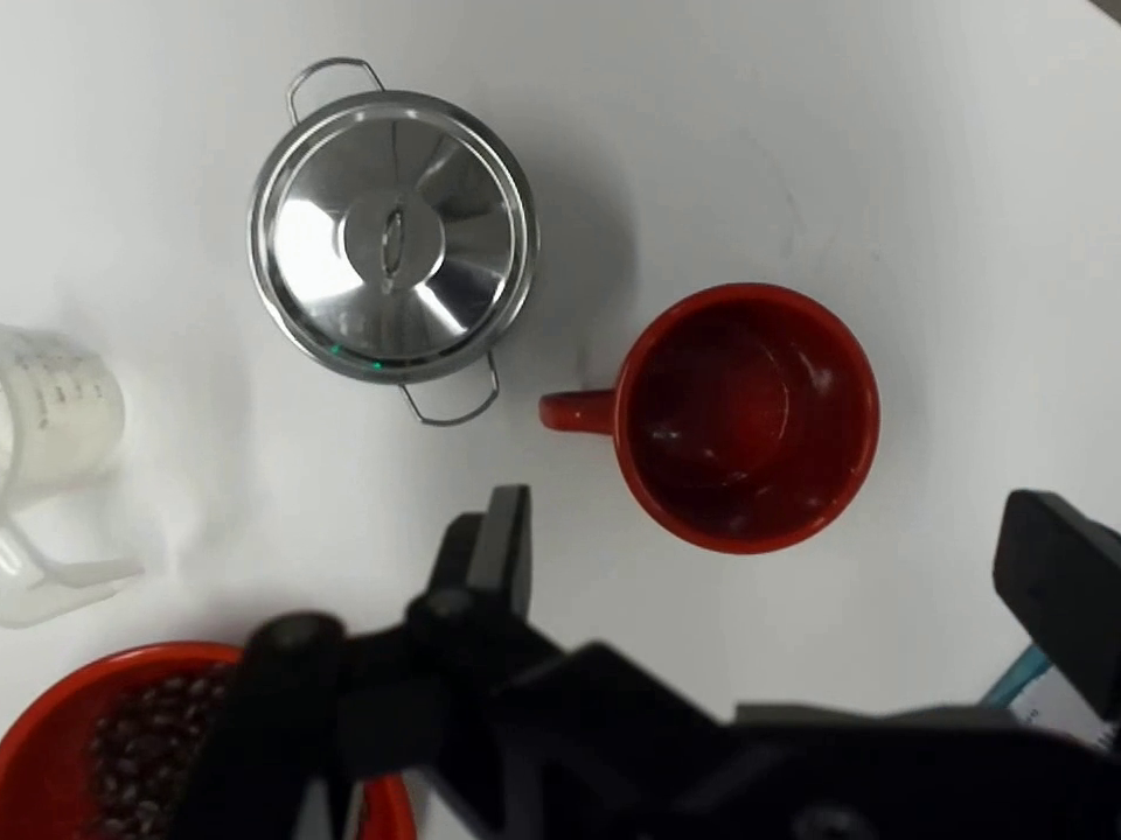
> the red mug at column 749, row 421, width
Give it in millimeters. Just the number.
90
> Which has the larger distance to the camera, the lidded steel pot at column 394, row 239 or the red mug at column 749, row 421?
red mug
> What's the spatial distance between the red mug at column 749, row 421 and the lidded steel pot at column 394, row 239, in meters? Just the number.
0.164
